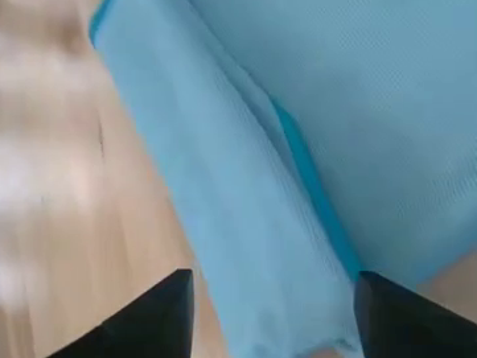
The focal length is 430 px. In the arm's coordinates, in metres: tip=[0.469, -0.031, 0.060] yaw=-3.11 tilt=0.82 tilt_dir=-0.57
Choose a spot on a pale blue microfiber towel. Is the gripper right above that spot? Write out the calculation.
Pale blue microfiber towel: pixel (369, 118)
Spot straight below the gripper: (352, 288)
Offset right in the image ≈ -0.003 m
Offset up in the image ≈ 0.062 m
Image right, in the arm's axes = (cos(yaw), sin(yaw)) = (cos(-3.11), sin(-3.11)) = (-1.000, -0.032)
Image up, in the arm's axes = (-sin(yaw), cos(yaw)) = (0.032, -1.000)
Move = offset right × image right + offset up × image up = -0.003 × (-1.000, -0.032) + 0.062 × (0.032, -1.000) = (0.005, -0.062) m
New position = tip + move = (0.469, -0.031) + (0.005, -0.062) = (0.474, -0.093) m
Length of the move = √(0.005² + (-0.062)²) = 0.062 m
Lined up (within 0.02 m)? 0.062 ≥ 0.02, so no
